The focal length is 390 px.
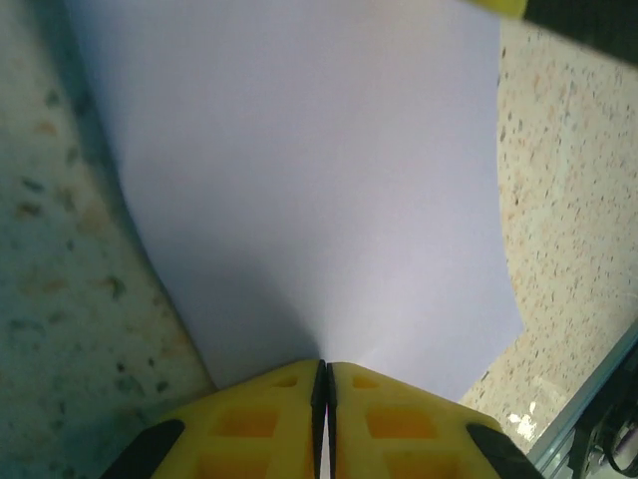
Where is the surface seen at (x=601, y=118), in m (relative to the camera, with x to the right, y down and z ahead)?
(0.114, -0.049, 0.155)

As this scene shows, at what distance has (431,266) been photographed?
4.21 inches

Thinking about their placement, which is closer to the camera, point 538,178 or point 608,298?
point 538,178

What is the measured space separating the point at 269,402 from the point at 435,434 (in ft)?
0.094

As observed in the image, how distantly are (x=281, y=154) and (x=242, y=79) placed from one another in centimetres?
1.4

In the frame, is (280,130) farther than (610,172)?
No

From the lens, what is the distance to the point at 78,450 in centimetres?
6.3

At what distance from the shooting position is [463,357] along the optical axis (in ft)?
0.439

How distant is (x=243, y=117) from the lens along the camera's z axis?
0.208 ft

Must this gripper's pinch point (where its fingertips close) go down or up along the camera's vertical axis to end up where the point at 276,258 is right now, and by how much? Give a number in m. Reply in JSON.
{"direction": "up", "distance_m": 0.030}

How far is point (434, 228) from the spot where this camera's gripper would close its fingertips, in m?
0.048

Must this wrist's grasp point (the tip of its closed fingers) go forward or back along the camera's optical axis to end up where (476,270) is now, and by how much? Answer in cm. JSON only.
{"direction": "forward", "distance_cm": 2.9}

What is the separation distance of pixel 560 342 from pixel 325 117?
20.0 cm

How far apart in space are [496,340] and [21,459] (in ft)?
0.473

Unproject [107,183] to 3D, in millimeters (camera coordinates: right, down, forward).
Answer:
(-30, -8, 55)

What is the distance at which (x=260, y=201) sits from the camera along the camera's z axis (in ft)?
0.229

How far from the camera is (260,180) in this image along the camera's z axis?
0.224 feet

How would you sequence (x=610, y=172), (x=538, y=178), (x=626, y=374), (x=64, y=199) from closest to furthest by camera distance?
(x=64, y=199), (x=538, y=178), (x=610, y=172), (x=626, y=374)

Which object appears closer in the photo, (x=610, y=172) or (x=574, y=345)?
(x=610, y=172)

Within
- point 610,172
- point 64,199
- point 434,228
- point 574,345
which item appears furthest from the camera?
point 574,345

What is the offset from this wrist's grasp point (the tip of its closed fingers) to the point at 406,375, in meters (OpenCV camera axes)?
(0.025, 0.007, 0.023)

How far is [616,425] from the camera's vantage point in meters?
0.305

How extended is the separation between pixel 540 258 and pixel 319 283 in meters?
0.116

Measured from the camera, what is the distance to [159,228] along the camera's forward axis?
6.1 cm

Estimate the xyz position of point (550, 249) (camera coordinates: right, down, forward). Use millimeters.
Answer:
(97, 5, 161)

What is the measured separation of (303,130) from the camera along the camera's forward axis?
70mm
